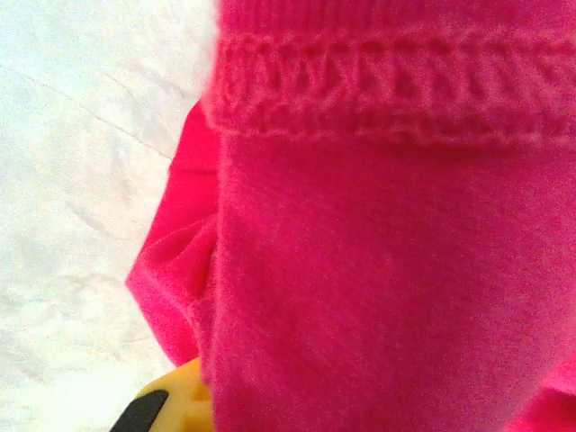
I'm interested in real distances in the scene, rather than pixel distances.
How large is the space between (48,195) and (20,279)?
4.6cm

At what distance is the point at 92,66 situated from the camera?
0.186m

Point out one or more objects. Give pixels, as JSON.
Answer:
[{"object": "stitched hem", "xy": [396, 90]}]

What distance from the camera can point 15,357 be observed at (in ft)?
0.601

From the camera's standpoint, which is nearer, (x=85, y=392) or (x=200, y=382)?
(x=200, y=382)

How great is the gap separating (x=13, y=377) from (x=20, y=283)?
0.049 meters

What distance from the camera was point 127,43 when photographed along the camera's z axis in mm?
188

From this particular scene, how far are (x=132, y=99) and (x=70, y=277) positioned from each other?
0.100 meters

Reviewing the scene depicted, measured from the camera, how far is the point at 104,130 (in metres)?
0.187

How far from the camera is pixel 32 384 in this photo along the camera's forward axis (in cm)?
18.4

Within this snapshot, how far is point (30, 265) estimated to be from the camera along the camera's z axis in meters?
0.184

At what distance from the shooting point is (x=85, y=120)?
0.186m

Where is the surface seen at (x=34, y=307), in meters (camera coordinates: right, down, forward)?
(-0.131, 0.047, 0.184)

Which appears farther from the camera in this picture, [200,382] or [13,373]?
[13,373]

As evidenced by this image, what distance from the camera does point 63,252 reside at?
0.185m

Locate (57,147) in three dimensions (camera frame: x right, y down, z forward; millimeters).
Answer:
(-119, -37, 185)
